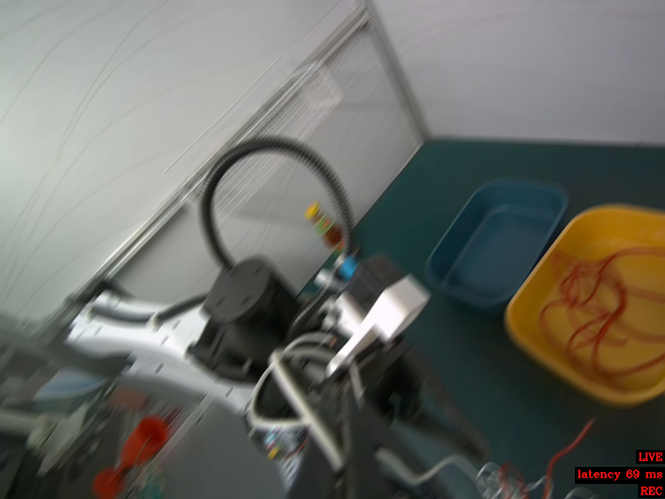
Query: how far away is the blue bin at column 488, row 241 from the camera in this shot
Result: Close to 56.8cm.
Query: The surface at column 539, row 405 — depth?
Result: The surface at column 539, row 405 sits about 38.1cm away.
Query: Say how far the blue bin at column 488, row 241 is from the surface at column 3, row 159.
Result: It comes to 90.6cm.
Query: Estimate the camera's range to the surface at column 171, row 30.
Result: 53.8cm, roughly.
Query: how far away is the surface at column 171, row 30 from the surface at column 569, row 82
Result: Close to 77.6cm.
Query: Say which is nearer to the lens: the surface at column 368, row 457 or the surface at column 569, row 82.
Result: That's the surface at column 368, row 457.
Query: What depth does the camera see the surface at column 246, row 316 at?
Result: Depth: 22.0cm.
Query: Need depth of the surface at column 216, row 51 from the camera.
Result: 58.3cm, roughly.
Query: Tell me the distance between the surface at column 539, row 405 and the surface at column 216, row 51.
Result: About 81.2cm, straight-line.
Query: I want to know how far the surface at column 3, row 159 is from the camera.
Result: About 48.4cm.
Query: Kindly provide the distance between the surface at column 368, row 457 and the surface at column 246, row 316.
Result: approx 17.2cm
